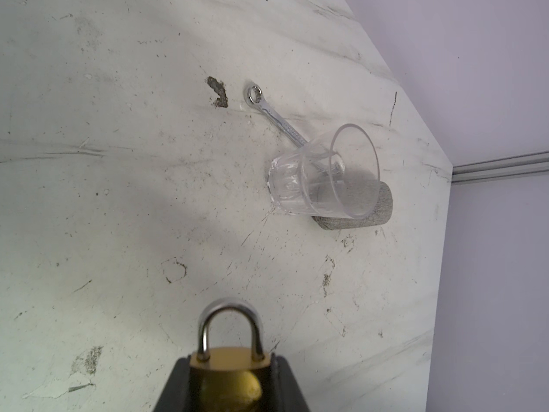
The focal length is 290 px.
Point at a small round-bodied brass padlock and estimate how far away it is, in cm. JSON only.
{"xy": [229, 372], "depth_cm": 8.1}
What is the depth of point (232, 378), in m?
0.08
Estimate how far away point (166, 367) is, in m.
0.25
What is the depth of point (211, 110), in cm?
29.3
